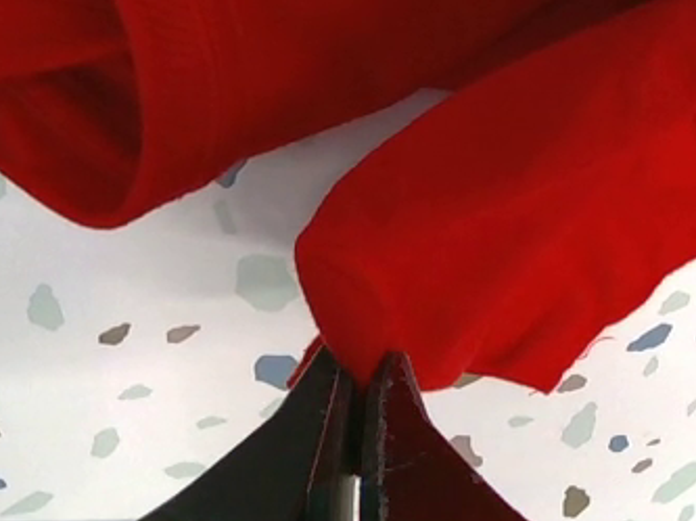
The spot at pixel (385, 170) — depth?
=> 16.8cm
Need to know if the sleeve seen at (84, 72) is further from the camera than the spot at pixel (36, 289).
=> no
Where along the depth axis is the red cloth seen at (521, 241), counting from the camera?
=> 19.7cm
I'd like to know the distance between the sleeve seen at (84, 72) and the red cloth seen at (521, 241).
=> 10.6cm
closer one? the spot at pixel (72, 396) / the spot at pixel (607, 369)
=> the spot at pixel (72, 396)
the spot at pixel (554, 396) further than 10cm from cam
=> yes
